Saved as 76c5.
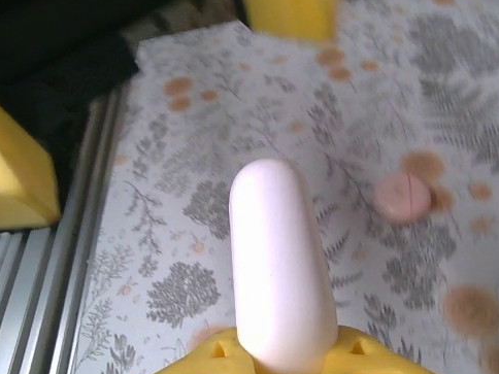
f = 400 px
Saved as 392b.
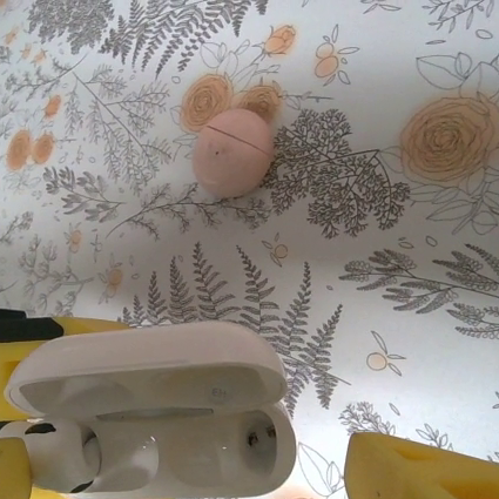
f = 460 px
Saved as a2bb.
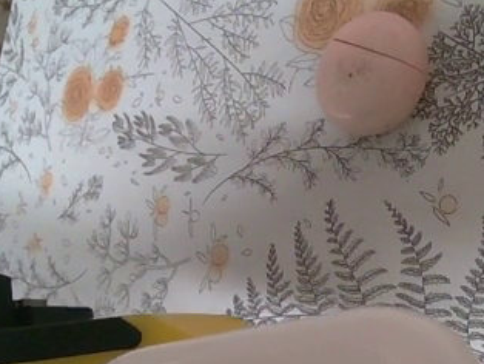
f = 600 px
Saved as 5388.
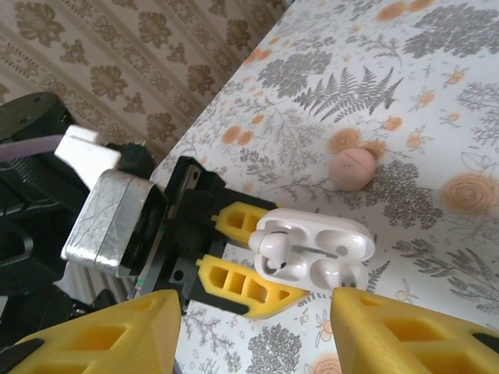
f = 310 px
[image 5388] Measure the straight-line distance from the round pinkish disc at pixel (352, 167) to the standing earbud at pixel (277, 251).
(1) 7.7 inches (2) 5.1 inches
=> (1) 7.7 inches
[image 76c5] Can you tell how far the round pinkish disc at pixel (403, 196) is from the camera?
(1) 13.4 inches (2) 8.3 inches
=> (1) 13.4 inches
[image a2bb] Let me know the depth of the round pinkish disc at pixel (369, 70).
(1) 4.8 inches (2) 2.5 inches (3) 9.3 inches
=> (3) 9.3 inches
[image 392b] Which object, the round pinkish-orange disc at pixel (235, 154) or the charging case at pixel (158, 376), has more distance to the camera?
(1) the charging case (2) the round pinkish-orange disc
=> (2) the round pinkish-orange disc
